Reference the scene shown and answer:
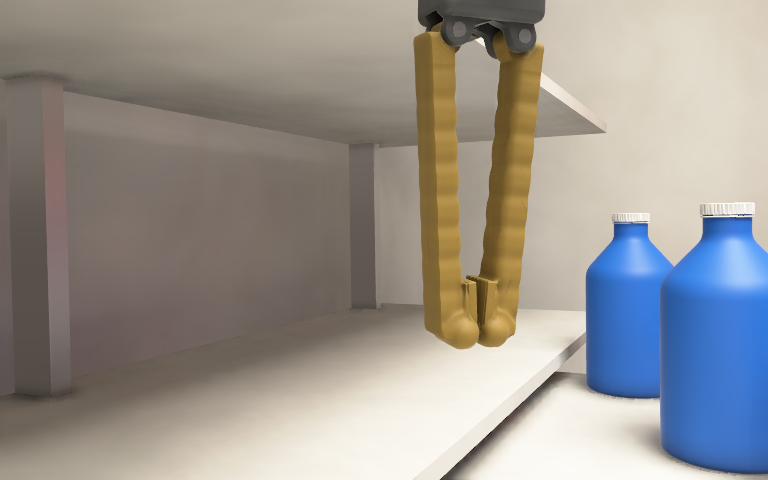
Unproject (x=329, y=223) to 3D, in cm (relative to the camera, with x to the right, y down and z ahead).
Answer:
(-16.5, -5.0, 212.9)

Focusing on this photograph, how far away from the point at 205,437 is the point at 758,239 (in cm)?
211.4

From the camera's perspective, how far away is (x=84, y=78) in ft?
3.47

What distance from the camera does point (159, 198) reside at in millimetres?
1486

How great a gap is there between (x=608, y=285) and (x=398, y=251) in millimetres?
1370

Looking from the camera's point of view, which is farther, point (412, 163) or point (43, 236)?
point (412, 163)

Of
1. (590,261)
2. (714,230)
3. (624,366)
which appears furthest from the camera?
(590,261)

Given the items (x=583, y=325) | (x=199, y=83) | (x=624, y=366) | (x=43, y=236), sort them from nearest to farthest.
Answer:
(x=43, y=236) → (x=199, y=83) → (x=624, y=366) → (x=583, y=325)

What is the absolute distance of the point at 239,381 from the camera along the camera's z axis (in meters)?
1.12

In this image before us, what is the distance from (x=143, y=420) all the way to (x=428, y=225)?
622 mm

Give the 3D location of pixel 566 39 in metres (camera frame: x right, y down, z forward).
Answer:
(0.675, -0.741, 2.592)

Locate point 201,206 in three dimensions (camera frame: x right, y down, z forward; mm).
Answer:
(-418, -77, 1606)

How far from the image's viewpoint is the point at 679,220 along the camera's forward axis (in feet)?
8.02

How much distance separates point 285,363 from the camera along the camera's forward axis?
1.26 metres

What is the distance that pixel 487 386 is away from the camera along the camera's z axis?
106.4cm

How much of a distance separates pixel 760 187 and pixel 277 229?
1.61m

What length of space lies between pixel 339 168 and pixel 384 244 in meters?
0.40

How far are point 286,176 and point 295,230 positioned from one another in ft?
0.51

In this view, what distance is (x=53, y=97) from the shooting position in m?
1.04

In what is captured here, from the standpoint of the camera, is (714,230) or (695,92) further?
(695,92)

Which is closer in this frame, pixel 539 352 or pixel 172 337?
pixel 539 352

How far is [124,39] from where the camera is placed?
2.745ft

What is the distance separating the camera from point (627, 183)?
99.05 inches
